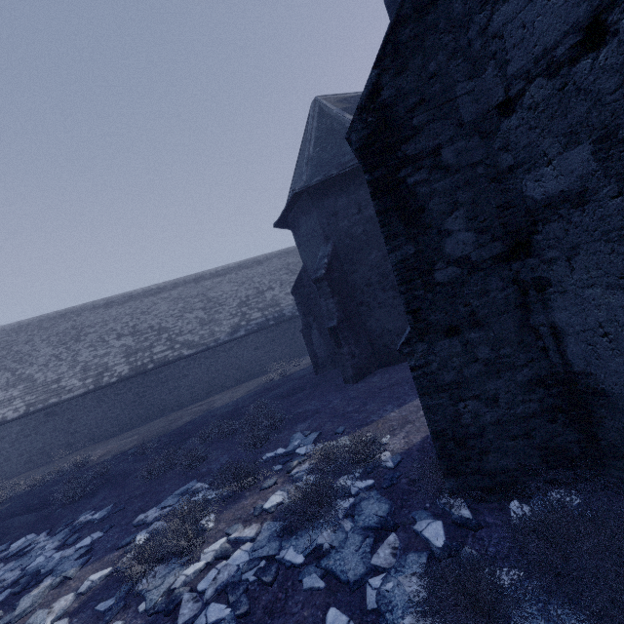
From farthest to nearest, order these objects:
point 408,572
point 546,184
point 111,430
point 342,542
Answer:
point 111,430
point 342,542
point 408,572
point 546,184

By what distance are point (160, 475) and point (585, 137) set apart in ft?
36.5

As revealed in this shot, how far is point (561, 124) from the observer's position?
288 centimetres

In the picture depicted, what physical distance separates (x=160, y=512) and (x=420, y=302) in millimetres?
6861

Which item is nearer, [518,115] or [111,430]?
[518,115]

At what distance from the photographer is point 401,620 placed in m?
2.90

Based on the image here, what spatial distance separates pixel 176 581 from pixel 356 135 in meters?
6.57

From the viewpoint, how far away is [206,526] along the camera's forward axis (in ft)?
17.7

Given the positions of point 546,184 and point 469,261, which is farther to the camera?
point 469,261

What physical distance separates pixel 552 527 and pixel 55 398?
22008 mm

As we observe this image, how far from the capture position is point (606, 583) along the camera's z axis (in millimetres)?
2412

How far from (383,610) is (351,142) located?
512cm

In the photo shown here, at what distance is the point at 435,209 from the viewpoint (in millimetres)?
3766

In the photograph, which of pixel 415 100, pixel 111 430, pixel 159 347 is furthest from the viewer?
pixel 159 347

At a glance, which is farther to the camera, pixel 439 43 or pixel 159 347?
pixel 159 347

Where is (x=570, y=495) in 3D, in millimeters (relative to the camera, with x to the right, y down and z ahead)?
(2870, 2038, 3459)

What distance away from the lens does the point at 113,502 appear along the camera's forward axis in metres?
8.23

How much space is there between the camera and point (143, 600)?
14.3 feet

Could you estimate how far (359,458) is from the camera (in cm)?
576

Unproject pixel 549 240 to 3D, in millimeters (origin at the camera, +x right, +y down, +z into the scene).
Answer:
(2486, -751, 3268)

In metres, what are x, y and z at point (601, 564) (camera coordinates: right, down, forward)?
(2.39, 2.08, 2.58)

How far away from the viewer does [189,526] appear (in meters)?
5.18

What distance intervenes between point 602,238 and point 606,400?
170cm
